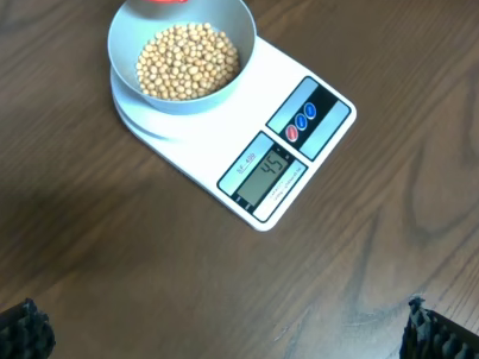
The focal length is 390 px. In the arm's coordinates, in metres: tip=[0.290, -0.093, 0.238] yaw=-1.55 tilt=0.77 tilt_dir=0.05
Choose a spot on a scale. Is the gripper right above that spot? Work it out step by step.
Scale: pixel (251, 147)
Going straight down, the gripper lands at: (234, 321)
Gap right in the picture ≈ 0.015 m
Gap up in the picture ≈ 0.148 m
Picture right, in the arm's axes = (cos(yaw), sin(yaw)) = (cos(-1.55), sin(-1.55)) = (0.021, -1.000)
Picture up, in the arm's axes = (-sin(yaw), cos(yaw)) = (1.000, 0.021)
Move = gap right × picture right + gap up × picture up = 0.015 × (0.021, -1.000) + 0.148 × (1.000, 0.021) = (0.148, -0.012) m
New position = tip + move = (0.290, -0.093) + (0.148, -0.012) = (0.438, -0.105) m
Length of the move = √(0.148² + (-0.012)²) = 0.148 m
Lined up (within 0.02 m)? 0.148 ≥ 0.02, so no
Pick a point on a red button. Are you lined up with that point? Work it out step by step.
Red button: pixel (292, 133)
Going straight down, the gripper lands at: (234, 321)
Gap right in the picture ≈ 0.053 m
Gap up in the picture ≈ 0.164 m
Picture right, in the arm's axes = (cos(yaw), sin(yaw)) = (cos(-1.55), sin(-1.55)) = (0.021, -1.000)
Picture up, in the arm's axes = (-sin(yaw), cos(yaw)) = (1.000, 0.021)
Move = gap right × picture right + gap up × picture up = 0.053 × (0.021, -1.000) + 0.164 × (1.000, 0.021) = (0.165, -0.050) m
New position = tip + move = (0.290, -0.093) + (0.165, -0.050) = (0.455, -0.143) m
Length of the move = √(0.165² + (-0.050)²) = 0.172 m
Lined up (within 0.02 m)? 0.172 ≥ 0.02, so no
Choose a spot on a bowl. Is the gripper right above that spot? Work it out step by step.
Bowl: pixel (216, 7)
Going straight down, the gripper lands at: (234, 321)
Gap right in the picture ≈ -0.016 m
Gap up in the picture ≈ 0.262 m
Picture right, in the arm's axes = (cos(yaw), sin(yaw)) = (cos(-1.55), sin(-1.55)) = (0.021, -1.000)
Picture up, in the arm's axes = (-sin(yaw), cos(yaw)) = (1.000, 0.021)
Move = gap right × picture right + gap up × picture up = -0.016 × (0.021, -1.000) + 0.262 × (1.000, 0.021) = (0.262, 0.022) m
New position = tip + move = (0.290, -0.093) + (0.262, 0.022) = (0.552, -0.071) m
Length of the move = √(0.262² + 0.022²) = 0.263 m
Lined up (within 0.02 m)? 0.263 ≥ 0.02, so no
